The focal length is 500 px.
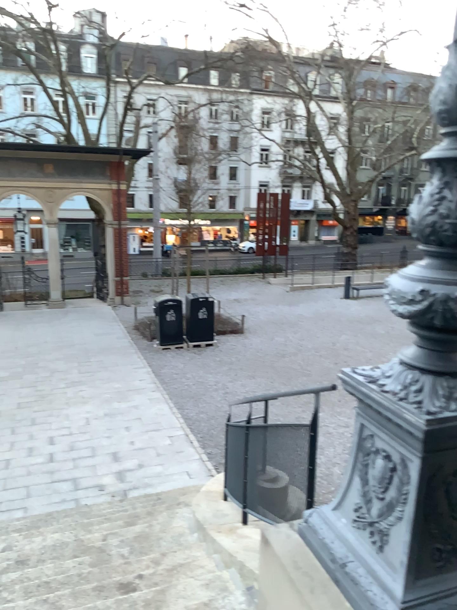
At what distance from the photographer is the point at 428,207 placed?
1590mm

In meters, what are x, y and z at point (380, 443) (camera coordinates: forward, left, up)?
(1.76, -0.54, -0.51)

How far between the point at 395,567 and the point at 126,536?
297cm

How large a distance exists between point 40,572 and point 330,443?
2.12m

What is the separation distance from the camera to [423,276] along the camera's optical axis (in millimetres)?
1576

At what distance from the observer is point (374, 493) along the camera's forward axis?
182 centimetres

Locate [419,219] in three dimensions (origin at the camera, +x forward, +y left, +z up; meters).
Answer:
(1.59, -0.61, 0.25)

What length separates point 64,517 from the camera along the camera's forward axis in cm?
495

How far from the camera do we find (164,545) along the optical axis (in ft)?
12.0

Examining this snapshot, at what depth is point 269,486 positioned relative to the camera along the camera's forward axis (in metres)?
3.19

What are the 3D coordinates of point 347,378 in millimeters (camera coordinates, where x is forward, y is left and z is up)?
(1904, -455, -305)

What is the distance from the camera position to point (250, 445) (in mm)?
3605

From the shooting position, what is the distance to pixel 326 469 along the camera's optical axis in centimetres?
290

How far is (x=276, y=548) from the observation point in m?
2.08

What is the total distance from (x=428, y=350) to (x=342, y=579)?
2.90 ft
